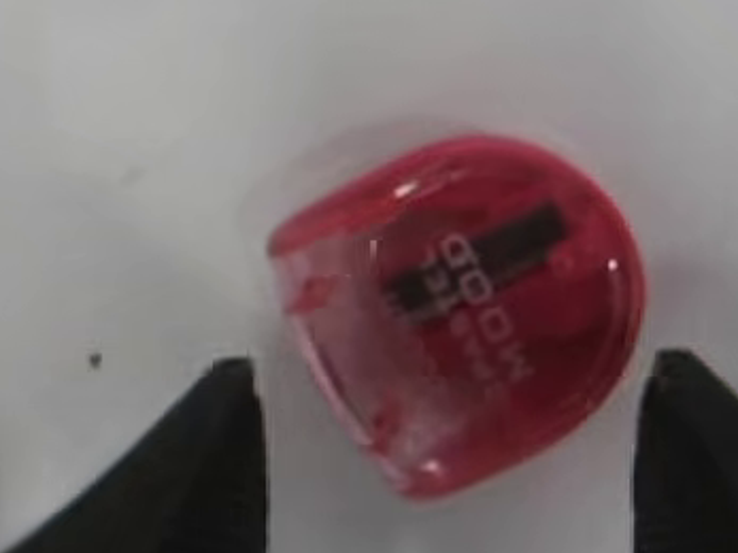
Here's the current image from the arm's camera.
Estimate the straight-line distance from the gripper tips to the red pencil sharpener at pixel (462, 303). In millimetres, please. Around 11mm, I'd say.
